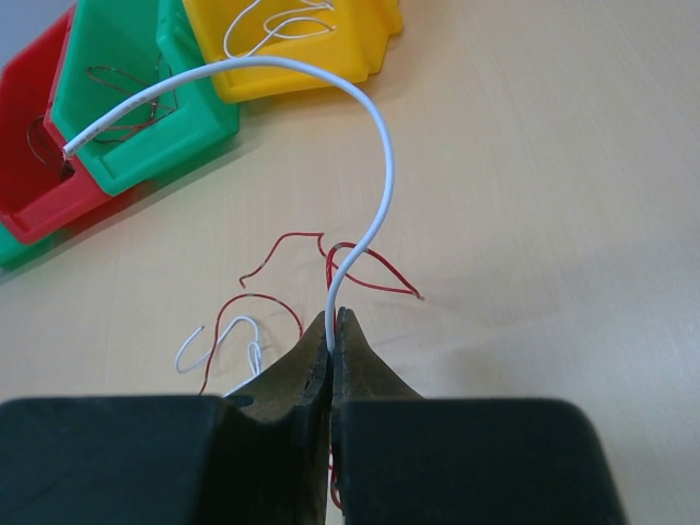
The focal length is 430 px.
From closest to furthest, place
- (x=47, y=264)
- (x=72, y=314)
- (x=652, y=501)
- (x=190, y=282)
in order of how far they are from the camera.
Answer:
(x=652, y=501)
(x=190, y=282)
(x=72, y=314)
(x=47, y=264)

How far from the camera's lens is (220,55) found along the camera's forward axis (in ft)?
0.947

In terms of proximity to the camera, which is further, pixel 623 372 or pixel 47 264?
pixel 47 264

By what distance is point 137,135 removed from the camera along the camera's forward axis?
12.13 inches

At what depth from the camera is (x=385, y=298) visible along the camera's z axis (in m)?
0.220

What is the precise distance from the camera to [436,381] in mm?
193

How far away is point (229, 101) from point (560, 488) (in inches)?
12.44

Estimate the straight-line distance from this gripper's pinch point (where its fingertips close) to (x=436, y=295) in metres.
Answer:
0.074

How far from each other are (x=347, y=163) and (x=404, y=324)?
0.109 metres

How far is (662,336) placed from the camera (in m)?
0.158

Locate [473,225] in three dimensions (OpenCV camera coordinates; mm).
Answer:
(59, -19, 210)

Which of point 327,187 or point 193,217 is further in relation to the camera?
point 193,217

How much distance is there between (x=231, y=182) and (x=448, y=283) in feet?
0.608

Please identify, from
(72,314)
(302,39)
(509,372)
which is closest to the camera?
(509,372)

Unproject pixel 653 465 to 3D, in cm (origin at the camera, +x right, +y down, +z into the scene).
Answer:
(10.4, 6.9, 14.7)

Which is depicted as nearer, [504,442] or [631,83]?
[504,442]

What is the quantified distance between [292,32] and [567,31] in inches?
7.44

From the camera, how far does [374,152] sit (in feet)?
0.841

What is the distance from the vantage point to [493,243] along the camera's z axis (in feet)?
0.662

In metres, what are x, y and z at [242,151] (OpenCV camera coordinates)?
(-0.081, -0.084, 0.319)

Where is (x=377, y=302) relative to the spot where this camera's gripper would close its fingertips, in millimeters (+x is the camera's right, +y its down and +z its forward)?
(18, 0, 72)

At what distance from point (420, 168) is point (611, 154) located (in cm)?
9.1

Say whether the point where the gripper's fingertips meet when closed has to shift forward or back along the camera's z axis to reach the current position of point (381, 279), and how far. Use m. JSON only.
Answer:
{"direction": "forward", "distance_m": 0.076}

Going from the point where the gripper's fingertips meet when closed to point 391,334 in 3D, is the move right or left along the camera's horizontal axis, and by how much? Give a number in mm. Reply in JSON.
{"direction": "right", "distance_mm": 24}

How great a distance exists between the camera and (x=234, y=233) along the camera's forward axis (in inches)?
11.54

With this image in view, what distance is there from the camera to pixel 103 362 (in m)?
0.316

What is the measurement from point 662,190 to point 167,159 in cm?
30.0
